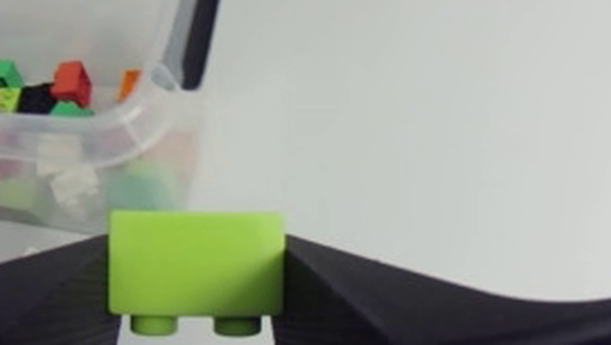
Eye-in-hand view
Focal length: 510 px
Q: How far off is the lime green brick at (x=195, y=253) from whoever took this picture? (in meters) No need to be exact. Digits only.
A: 0.09
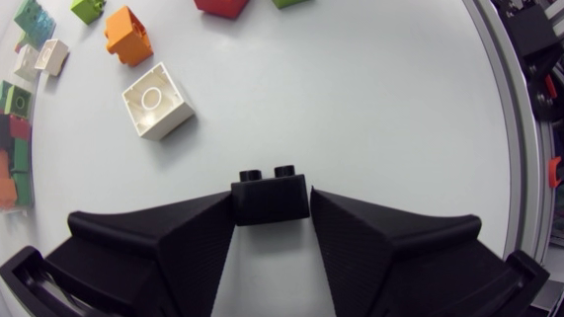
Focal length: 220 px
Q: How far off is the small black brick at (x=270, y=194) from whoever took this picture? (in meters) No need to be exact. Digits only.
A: 0.10
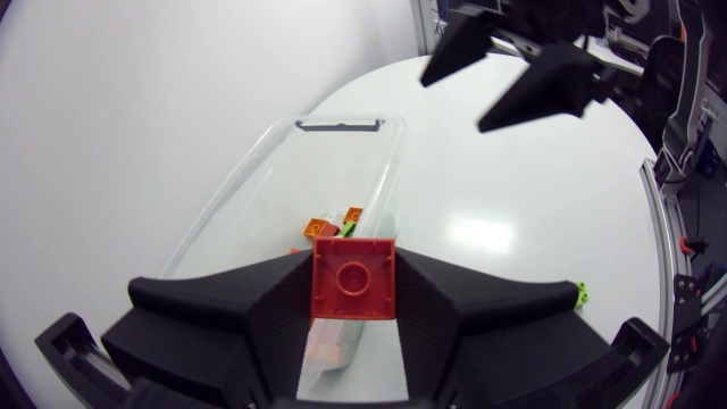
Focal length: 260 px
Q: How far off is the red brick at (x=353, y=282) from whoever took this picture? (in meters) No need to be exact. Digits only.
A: 0.09
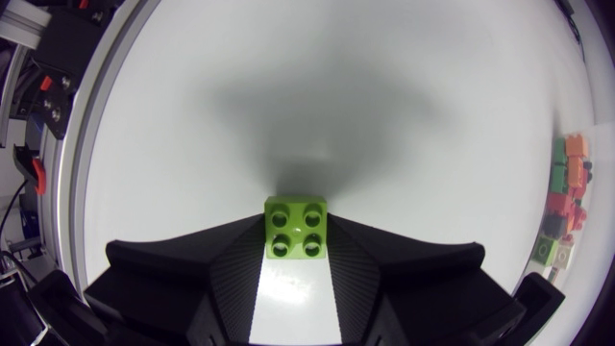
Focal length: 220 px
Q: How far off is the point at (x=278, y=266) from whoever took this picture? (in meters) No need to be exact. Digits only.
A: 0.14
